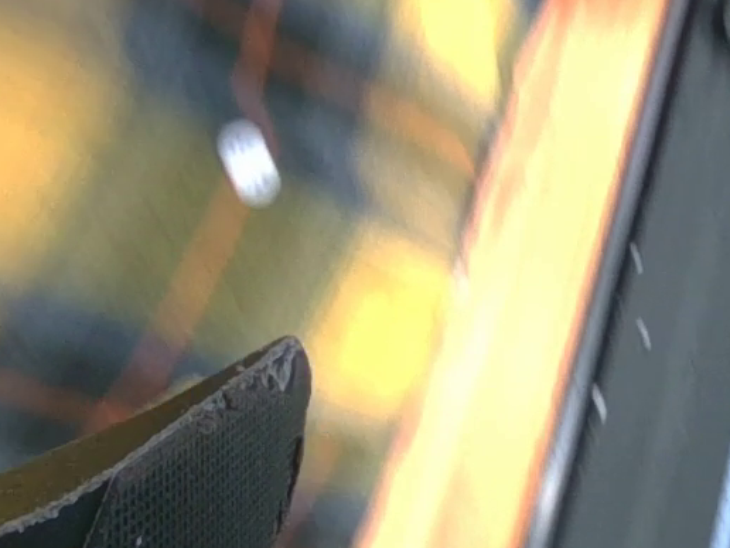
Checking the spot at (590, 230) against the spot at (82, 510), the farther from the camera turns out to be the spot at (590, 230).
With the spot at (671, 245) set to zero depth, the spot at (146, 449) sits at -33.6 centimetres.
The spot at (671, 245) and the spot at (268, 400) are 34.8 centimetres apart.
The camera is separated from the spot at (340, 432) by 30.9 centimetres.
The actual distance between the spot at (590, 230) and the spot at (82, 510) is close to 34.6 centimetres.
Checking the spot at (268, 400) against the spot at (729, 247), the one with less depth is the spot at (268, 400).
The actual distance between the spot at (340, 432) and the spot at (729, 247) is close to 26.4 centimetres.
